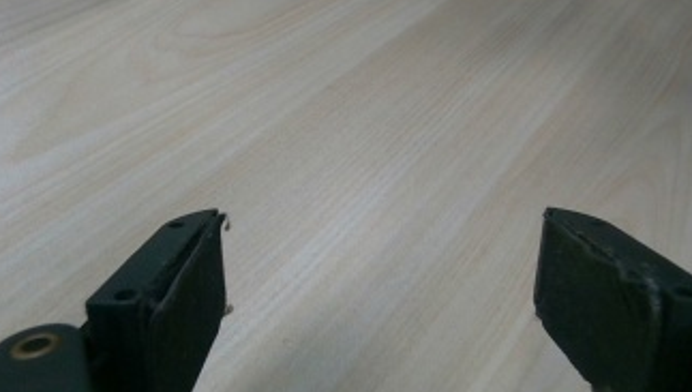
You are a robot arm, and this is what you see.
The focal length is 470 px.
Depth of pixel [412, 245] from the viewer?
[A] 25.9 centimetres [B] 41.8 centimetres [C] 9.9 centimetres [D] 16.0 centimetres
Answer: D
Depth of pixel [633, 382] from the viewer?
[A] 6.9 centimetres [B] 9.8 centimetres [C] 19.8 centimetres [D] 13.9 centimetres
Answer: A
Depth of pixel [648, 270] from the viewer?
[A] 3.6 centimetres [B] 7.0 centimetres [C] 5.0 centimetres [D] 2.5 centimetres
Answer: B
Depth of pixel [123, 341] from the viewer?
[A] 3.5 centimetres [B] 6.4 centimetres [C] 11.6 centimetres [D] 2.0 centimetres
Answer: B
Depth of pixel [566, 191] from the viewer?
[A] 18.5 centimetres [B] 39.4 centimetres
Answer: A
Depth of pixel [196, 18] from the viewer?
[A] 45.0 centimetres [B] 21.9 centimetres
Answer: B
